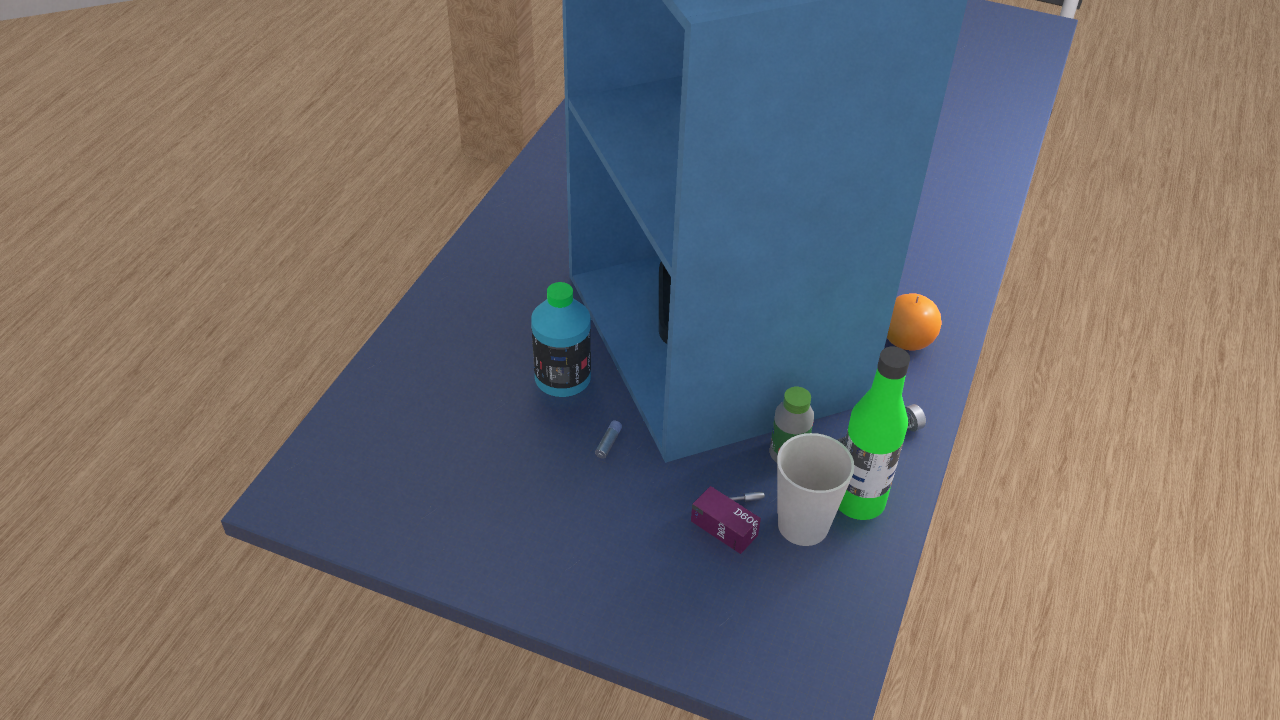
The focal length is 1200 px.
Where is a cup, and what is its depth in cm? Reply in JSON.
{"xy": [812, 472], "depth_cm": 131.8}
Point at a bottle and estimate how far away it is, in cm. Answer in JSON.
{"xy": [877, 437], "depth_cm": 124.4}
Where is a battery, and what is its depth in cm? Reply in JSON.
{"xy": [608, 439], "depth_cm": 139.9}
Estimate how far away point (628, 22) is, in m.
1.361
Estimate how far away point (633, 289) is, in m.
1.584
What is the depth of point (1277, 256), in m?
2.953
